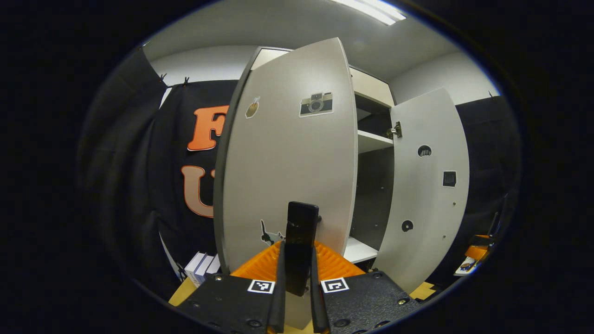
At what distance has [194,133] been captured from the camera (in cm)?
65.0

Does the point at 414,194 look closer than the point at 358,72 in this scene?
Yes

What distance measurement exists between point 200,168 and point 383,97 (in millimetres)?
863

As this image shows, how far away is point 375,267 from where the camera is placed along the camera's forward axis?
35.2 cm

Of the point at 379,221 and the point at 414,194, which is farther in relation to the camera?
the point at 379,221

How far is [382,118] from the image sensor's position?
0.447 metres

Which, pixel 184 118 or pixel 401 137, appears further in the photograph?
pixel 184 118

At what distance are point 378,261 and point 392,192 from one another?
0.278 m

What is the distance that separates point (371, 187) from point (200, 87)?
113.7 centimetres

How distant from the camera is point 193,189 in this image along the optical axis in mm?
638

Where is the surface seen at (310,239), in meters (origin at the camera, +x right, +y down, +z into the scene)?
(0.015, 0.071, 0.118)

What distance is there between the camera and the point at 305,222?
0.411ft

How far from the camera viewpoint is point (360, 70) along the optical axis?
14.87 inches

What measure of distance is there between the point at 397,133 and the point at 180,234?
1179 millimetres

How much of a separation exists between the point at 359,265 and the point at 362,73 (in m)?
0.799

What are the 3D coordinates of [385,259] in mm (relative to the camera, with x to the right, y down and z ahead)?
(299, 337, 327)

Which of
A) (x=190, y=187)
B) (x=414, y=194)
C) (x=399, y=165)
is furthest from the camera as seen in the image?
(x=190, y=187)

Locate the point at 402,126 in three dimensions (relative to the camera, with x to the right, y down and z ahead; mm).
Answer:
(331, -146, 351)

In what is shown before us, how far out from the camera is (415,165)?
1.005ft

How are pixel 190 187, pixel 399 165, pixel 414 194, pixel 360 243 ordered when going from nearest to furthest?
pixel 414 194 < pixel 399 165 < pixel 360 243 < pixel 190 187

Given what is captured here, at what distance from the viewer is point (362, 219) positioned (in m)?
0.540

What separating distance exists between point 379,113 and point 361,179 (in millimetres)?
317

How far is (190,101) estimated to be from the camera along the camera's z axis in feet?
2.140
